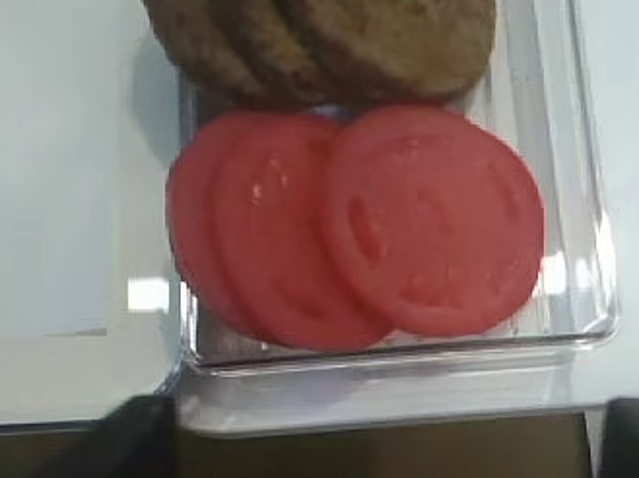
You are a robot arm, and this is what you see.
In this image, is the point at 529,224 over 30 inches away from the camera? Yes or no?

no

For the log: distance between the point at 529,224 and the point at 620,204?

about 1.5 inches

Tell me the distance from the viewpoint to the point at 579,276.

about 13.0 inches

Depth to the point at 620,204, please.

about 13.3 inches

